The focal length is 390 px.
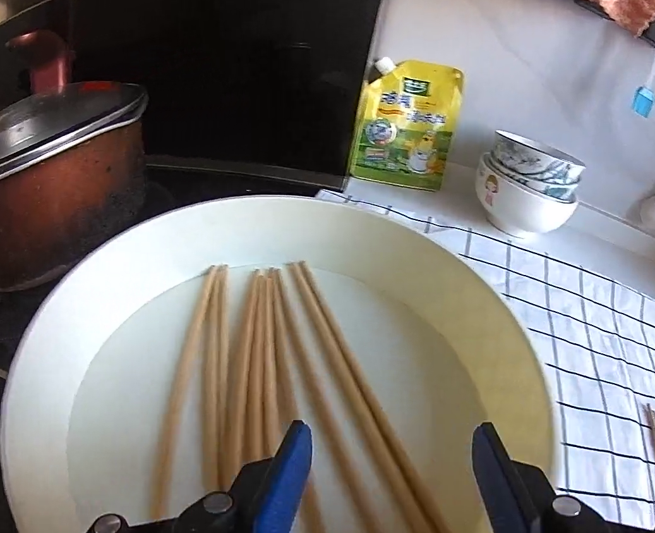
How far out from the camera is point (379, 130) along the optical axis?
1.604 ft

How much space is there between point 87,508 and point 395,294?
25.4 centimetres

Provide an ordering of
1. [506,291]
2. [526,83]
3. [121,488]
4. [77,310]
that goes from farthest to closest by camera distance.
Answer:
[526,83]
[506,291]
[77,310]
[121,488]

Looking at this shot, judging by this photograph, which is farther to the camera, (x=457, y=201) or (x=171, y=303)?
(x=457, y=201)

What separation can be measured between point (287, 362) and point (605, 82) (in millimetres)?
534

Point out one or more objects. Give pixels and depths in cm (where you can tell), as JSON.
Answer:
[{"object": "checked cloth", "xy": [614, 320], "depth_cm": 34.2}, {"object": "wide cream basin", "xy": [456, 319], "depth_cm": 25.3}, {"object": "lidded brown pot", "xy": [46, 193]}, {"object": "yellow pouch", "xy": [409, 124], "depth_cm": 48.4}]

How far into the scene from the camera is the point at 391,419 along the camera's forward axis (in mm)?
210

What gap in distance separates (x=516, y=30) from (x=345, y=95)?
24.3 cm

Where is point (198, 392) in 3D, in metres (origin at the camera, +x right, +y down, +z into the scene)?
(-0.079, 0.071, 0.212)

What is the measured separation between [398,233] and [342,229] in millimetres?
43

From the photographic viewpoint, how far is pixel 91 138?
20.1 centimetres

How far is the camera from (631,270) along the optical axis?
44.8 centimetres

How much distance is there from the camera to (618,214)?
486 millimetres

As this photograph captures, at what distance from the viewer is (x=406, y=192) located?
0.504 m

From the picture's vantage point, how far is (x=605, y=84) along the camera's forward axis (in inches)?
15.39

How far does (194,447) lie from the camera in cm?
18.5

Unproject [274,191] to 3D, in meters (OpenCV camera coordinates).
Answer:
(-0.066, -0.092, 0.468)

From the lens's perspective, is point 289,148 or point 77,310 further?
point 289,148
